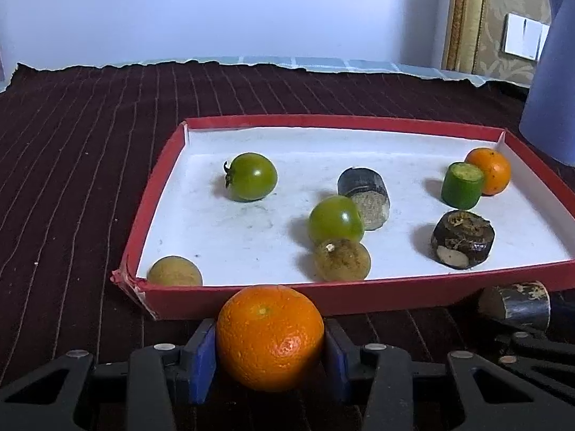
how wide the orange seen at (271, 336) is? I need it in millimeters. 37 mm
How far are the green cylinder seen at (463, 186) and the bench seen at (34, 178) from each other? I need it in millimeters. 366 mm
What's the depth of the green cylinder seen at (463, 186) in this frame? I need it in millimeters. 274 mm
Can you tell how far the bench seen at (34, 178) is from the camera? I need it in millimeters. 318 mm
